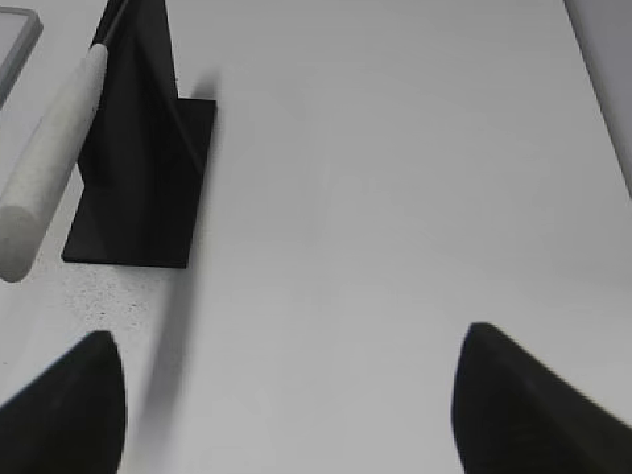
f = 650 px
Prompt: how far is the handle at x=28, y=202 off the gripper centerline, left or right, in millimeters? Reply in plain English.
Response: The left/right gap between the gripper fingers and the handle at x=28, y=202 measures 99mm left.

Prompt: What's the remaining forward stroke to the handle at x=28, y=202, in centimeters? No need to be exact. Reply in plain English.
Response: The forward distance from the fingertips along the approach axis to the handle at x=28, y=202 is 14cm.

